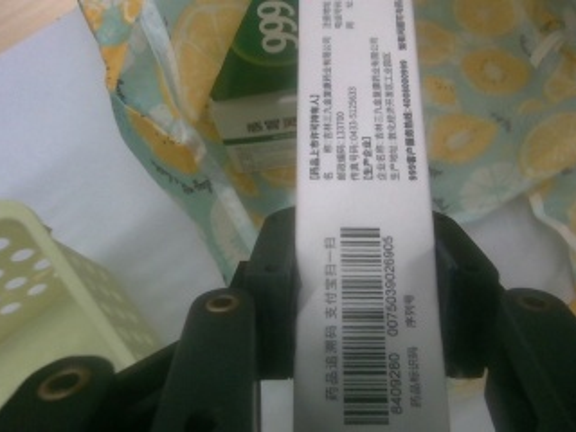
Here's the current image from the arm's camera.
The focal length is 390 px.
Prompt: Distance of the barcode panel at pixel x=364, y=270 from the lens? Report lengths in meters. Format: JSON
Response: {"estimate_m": 0.071}

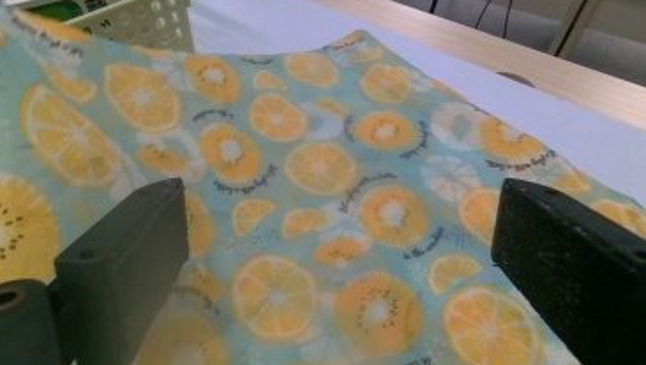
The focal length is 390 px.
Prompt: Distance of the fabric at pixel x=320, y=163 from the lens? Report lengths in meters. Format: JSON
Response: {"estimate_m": 0.282}

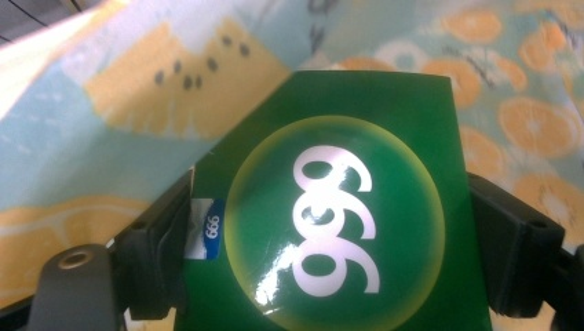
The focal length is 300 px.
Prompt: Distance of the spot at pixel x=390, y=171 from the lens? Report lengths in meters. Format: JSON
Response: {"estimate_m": 0.072}

